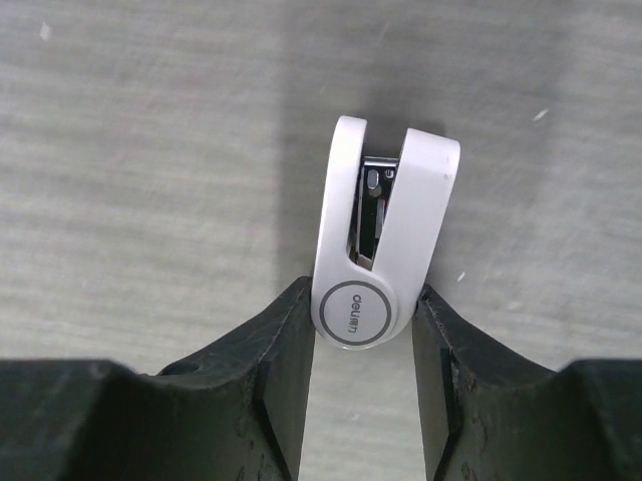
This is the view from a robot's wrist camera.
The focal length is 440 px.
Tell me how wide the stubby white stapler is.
Roughly 3.3 cm.
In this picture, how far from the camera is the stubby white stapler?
The stubby white stapler sits about 12.3 cm away.
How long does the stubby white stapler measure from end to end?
About 5.6 cm.
